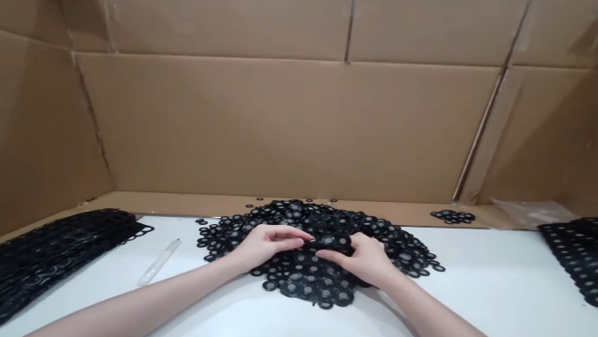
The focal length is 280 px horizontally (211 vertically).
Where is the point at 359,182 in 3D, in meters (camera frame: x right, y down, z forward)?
(0.164, 0.053, 0.748)

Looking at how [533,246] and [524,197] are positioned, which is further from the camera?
[524,197]

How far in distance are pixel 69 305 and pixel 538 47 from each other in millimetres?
1014

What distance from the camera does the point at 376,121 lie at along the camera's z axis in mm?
713

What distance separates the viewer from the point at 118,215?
0.515 meters

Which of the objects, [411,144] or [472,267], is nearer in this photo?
[472,267]

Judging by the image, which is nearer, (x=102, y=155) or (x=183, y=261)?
(x=183, y=261)

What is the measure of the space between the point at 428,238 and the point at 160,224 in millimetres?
554

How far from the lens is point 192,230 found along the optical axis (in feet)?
1.753

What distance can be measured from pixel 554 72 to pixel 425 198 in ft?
1.467

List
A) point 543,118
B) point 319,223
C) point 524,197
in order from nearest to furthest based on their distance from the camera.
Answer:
point 319,223 → point 543,118 → point 524,197

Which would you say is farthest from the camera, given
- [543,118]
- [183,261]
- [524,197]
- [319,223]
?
[524,197]

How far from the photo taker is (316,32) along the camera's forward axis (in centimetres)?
63.7

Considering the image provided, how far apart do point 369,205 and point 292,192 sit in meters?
0.214

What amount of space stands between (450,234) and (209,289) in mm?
494

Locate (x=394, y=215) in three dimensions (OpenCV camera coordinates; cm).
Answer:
(23.1, 15.3, 65.4)

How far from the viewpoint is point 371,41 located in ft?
2.119

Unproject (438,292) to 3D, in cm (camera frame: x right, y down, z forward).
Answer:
(20.0, 23.5, 37.1)

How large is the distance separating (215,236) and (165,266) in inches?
4.56

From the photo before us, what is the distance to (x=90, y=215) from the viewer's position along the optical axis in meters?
0.497

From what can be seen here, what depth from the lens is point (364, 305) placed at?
32.7 cm

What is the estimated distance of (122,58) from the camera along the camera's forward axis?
643mm

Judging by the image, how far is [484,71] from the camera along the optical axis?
0.667m
